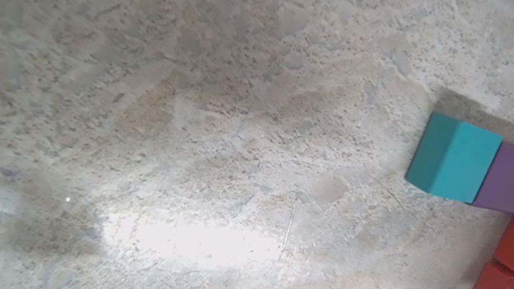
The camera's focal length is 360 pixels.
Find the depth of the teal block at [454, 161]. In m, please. Approximately 0.144 m.
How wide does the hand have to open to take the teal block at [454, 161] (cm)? Approximately 3.1 cm.
